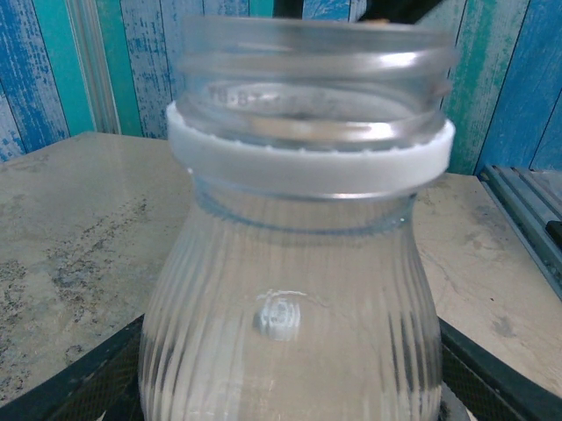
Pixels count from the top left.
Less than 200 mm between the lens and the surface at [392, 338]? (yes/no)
Yes
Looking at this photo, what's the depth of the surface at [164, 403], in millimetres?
It's roughly 73 mm from the lens.
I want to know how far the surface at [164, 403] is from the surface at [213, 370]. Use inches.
Estimated: 0.6 in.
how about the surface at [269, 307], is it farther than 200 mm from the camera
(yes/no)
No
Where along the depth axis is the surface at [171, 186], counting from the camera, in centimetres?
46.3 cm.
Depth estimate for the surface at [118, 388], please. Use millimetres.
The camera is 74 mm from the surface at [118, 388].
